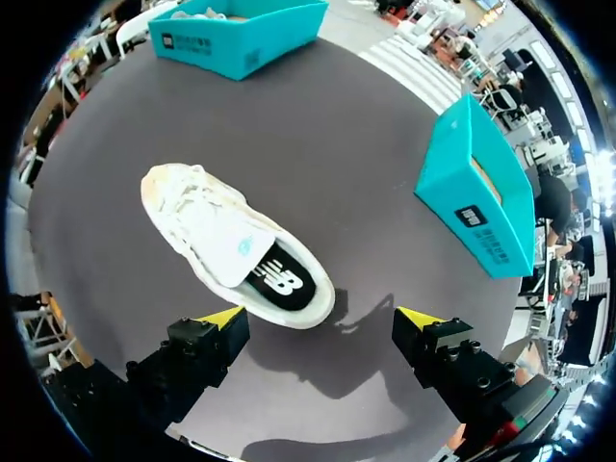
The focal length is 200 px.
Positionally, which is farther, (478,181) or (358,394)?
(358,394)

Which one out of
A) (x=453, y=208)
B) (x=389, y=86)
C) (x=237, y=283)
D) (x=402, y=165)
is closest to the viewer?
(x=237, y=283)

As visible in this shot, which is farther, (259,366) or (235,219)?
(259,366)

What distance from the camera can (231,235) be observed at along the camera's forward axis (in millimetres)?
169

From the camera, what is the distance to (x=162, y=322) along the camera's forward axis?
8.13 inches

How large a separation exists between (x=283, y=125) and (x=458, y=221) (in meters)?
0.374

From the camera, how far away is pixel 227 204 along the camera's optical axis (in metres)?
0.176

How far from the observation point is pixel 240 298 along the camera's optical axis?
0.554 feet

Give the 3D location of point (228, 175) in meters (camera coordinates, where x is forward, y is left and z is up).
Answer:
(0.266, 0.136, 0.090)

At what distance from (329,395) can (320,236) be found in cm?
26.2

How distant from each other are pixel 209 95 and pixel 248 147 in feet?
0.531

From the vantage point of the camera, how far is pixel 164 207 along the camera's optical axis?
0.553 feet

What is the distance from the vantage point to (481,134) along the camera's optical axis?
36.9 centimetres

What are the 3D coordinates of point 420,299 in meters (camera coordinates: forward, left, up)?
(0.327, -0.180, -0.115)

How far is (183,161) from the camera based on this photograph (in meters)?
0.247

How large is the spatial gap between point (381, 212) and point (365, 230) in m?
0.047

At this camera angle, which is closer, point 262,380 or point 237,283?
point 237,283

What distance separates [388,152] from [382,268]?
8.61 inches

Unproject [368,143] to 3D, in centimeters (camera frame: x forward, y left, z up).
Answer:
(34.2, -8.7, 17.3)

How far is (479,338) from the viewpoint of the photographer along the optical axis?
37.6cm

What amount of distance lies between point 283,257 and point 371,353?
0.712 ft

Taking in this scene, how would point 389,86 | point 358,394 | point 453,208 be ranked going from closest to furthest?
1. point 358,394
2. point 453,208
3. point 389,86

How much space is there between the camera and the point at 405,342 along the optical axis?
0.092m
